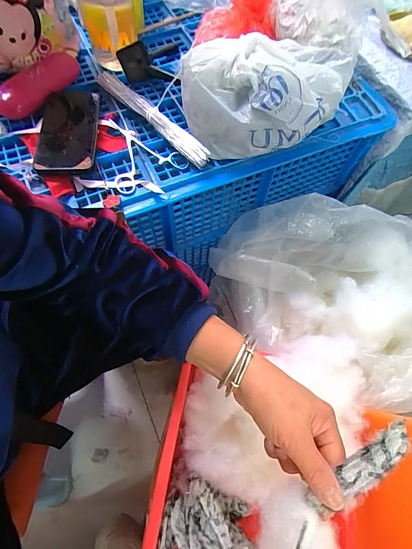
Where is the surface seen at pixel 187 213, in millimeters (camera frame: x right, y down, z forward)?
(-30, -98, 486)

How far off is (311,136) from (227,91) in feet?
0.51

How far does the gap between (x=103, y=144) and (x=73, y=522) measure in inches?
31.88

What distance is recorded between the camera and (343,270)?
561mm

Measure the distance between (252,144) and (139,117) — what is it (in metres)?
0.19

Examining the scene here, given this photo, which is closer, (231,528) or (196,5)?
(231,528)

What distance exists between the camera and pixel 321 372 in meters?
0.39

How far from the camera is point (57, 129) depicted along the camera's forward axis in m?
0.56

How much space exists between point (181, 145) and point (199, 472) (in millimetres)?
442

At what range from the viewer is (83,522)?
0.69 metres

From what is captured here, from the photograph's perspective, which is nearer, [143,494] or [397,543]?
[397,543]

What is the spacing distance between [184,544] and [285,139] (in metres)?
0.56

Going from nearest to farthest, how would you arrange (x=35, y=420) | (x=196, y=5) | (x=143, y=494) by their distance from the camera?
(x=35, y=420)
(x=196, y=5)
(x=143, y=494)

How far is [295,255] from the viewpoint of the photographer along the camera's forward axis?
52.7 cm

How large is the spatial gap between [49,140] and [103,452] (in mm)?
700

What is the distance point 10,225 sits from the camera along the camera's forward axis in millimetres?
254

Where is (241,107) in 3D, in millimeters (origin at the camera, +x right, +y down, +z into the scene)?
(47, -219, 396)

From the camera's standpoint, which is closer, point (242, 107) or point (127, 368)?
point (242, 107)

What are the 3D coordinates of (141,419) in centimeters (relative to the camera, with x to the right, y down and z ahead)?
(-16.5, 37.0, 76.8)

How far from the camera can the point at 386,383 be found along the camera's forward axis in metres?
0.47

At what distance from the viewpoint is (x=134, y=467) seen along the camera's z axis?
726 mm

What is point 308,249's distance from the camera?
506 millimetres

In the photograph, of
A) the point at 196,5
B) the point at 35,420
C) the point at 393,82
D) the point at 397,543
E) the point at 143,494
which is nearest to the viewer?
the point at 397,543
